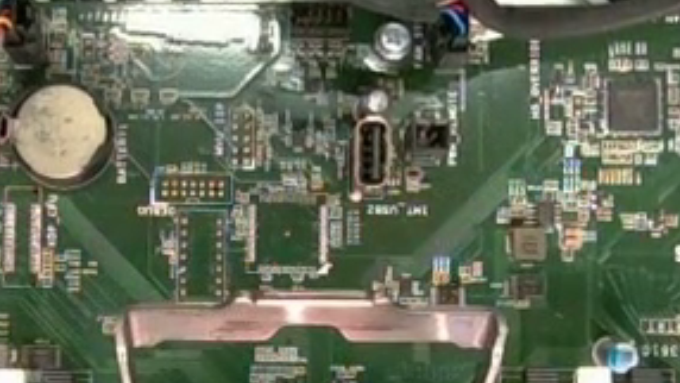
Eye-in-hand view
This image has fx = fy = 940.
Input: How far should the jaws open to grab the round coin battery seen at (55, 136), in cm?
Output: 2.0 centimetres
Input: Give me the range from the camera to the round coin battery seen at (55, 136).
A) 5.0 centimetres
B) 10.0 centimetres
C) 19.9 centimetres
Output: C) 19.9 centimetres
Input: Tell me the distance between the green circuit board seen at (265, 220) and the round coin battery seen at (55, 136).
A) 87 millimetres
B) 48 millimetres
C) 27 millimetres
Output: B) 48 millimetres
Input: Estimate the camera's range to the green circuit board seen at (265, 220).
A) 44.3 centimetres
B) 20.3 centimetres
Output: B) 20.3 centimetres
